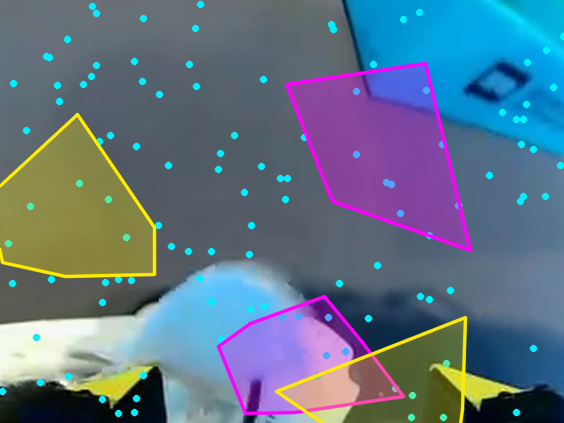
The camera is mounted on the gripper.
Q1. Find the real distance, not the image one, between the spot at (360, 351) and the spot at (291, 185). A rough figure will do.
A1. about 0.12 metres

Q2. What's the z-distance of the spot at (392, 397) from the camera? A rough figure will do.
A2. about 0.23 metres

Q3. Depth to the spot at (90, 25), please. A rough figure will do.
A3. about 0.24 metres

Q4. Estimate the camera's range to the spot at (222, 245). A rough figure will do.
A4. about 0.23 metres

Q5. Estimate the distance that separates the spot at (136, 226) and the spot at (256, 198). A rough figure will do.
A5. about 0.08 metres

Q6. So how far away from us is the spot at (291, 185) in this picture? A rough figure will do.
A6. about 0.26 metres

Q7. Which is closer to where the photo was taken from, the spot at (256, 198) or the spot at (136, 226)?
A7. the spot at (136, 226)

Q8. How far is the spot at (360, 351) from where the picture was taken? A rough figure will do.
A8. about 0.24 metres

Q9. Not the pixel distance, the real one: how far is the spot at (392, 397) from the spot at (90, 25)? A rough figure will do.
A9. about 0.37 metres

